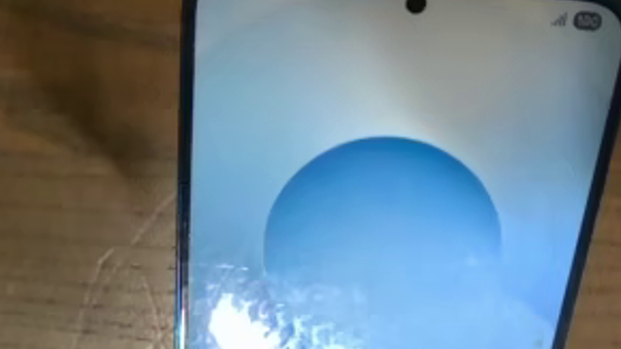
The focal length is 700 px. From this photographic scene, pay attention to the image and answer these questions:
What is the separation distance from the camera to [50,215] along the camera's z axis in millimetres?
134

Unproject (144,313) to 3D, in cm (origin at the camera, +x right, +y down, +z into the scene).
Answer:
(-3.3, 2.8, 14.0)

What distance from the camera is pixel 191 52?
11.8cm

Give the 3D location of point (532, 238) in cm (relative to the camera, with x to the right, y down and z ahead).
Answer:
(4.0, 1.2, 12.5)

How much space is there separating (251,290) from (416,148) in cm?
4.0

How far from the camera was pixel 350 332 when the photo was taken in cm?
13.2

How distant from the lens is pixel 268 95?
0.118 meters

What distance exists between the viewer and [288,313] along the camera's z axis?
13.1 cm

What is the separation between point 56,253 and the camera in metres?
0.137

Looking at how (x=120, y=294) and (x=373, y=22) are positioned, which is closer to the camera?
(x=373, y=22)

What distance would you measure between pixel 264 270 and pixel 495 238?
43 millimetres

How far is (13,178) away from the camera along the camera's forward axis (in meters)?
0.132

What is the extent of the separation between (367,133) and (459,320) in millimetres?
41

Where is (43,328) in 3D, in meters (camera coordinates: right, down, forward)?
(-0.054, 0.031, 0.142)

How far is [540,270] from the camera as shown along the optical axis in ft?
0.416

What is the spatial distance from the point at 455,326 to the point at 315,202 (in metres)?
0.036

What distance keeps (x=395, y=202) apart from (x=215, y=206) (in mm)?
32

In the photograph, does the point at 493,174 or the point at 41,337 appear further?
the point at 41,337

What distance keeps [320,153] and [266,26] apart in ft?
0.075

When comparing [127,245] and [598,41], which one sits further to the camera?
[127,245]

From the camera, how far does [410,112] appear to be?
119 millimetres
